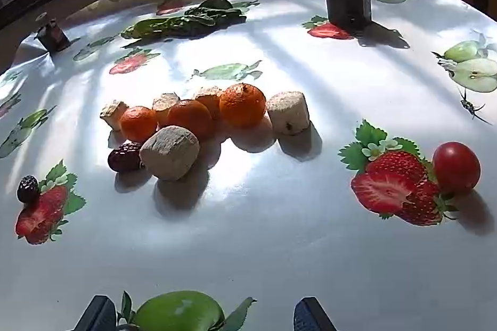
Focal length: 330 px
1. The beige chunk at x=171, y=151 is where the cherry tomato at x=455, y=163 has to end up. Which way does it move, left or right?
left
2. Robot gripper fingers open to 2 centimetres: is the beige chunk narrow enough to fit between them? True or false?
false
